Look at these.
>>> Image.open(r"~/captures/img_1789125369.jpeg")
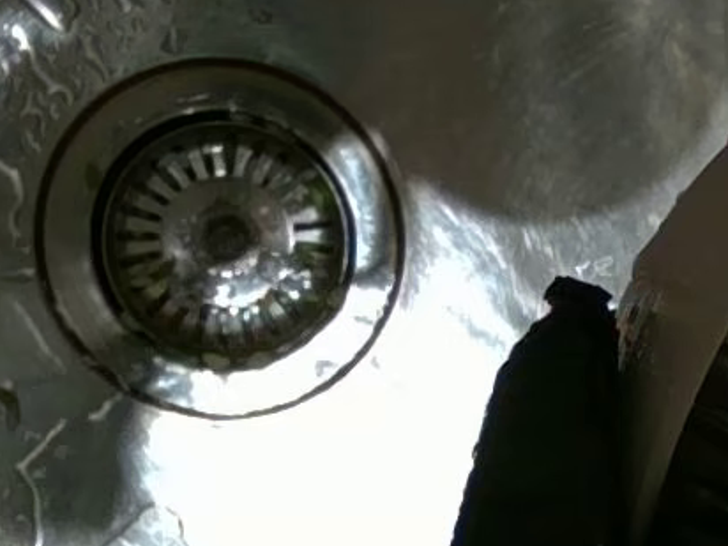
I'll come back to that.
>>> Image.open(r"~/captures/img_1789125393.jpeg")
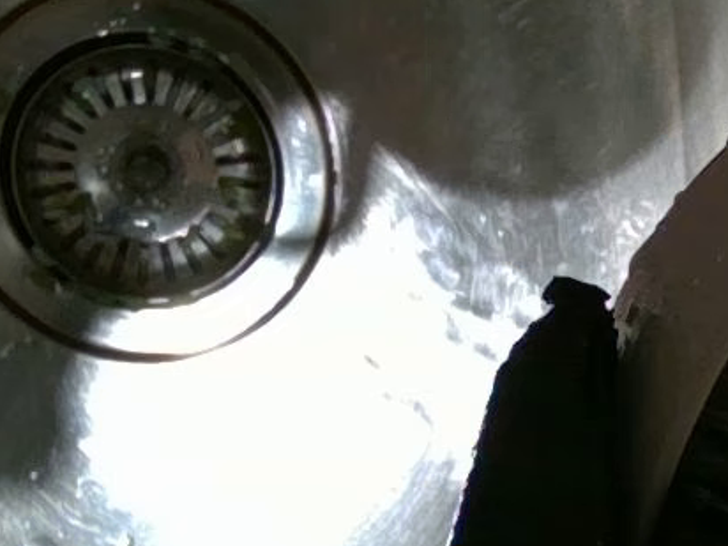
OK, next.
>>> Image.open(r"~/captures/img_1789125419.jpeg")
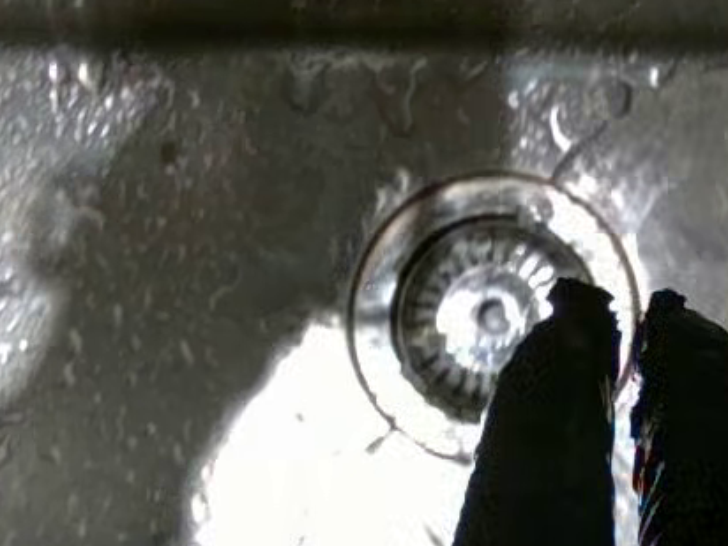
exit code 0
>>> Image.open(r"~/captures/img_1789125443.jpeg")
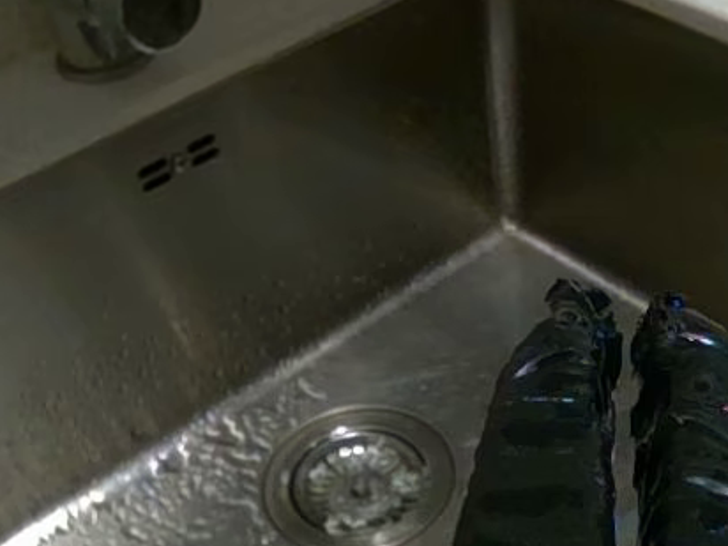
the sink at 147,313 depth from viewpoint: 662mm
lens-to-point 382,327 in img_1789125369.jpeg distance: 387mm
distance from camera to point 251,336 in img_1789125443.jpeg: 718mm
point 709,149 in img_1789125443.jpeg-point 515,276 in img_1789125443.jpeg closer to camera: point 709,149 in img_1789125443.jpeg
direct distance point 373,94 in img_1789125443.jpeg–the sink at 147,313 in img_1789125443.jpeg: 184mm
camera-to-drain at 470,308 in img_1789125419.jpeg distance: 447mm
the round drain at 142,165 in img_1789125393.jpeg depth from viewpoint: 363mm
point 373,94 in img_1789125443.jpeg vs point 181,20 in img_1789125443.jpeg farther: point 373,94 in img_1789125443.jpeg
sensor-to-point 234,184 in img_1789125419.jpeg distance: 441mm
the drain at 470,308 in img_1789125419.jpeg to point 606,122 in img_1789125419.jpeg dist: 86mm
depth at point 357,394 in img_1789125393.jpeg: 384mm
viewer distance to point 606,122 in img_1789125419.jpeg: 441mm
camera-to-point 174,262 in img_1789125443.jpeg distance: 663mm
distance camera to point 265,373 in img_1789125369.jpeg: 386mm
